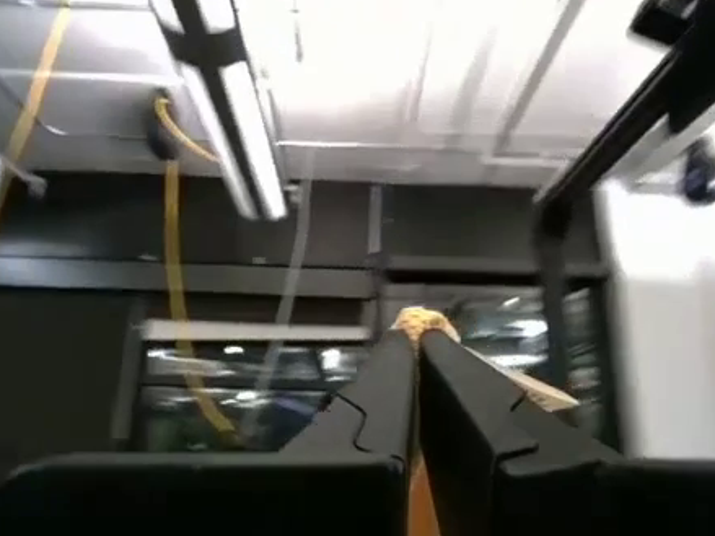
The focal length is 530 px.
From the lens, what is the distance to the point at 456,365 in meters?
0.086

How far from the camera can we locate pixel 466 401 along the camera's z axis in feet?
0.241

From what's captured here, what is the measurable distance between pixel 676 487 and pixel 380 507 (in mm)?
19

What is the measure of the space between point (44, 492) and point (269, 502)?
0.051 feet

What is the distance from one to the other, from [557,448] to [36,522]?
0.051m

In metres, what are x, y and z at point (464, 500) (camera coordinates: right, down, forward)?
(0.015, 0.033, 0.074)

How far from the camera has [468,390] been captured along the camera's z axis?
77 millimetres

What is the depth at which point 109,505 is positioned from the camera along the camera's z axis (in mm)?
36

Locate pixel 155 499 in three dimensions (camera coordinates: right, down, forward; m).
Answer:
(-0.014, 0.016, 0.036)

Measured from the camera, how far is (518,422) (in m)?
0.066

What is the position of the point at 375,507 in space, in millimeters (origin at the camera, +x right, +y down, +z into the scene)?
(1, 16, 35)

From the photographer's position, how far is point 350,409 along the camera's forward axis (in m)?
0.071

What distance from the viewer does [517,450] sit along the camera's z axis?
0.060 m

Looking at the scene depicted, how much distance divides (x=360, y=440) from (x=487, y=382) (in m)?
0.026

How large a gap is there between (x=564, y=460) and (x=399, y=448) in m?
0.018

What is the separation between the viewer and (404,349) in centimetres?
9.4

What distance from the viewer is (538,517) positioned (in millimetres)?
49
